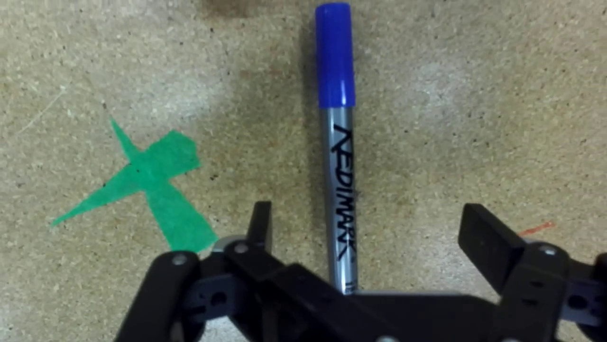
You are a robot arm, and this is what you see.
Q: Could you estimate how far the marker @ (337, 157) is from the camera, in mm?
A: Depth: 164 millimeters.
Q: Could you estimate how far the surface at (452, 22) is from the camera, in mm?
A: Depth: 170 millimeters.
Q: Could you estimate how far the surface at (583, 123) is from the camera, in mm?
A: Depth: 188 millimeters.
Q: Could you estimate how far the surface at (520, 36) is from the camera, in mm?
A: Depth: 175 millimeters.
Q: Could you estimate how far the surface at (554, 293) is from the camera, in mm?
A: Depth: 88 millimeters.
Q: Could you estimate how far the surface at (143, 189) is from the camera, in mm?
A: Depth: 166 millimeters.
